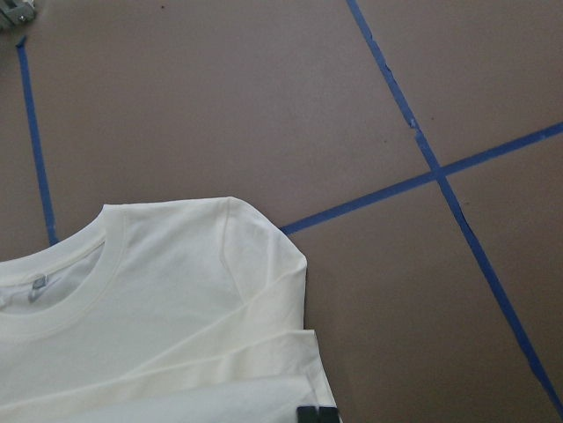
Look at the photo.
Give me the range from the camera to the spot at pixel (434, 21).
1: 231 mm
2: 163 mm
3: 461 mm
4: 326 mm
3
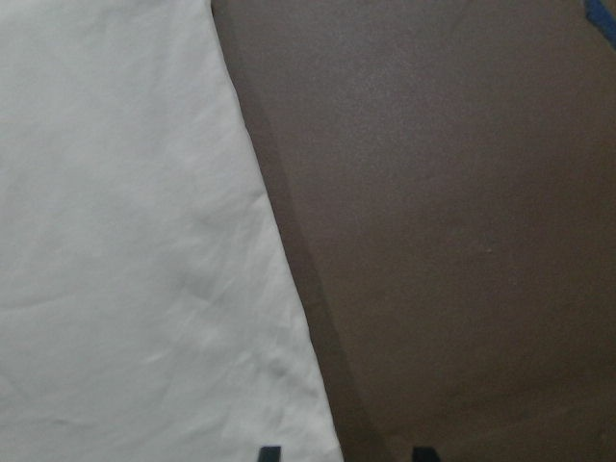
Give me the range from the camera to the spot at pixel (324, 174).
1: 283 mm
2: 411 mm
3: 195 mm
3
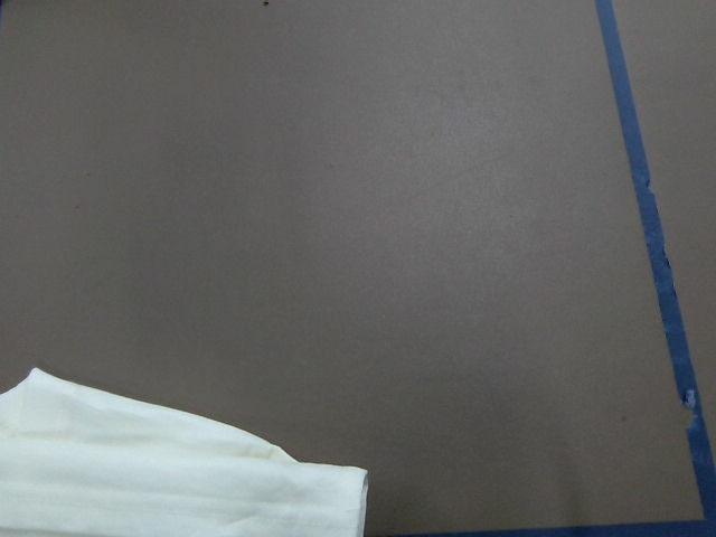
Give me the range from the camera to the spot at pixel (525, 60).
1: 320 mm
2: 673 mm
1
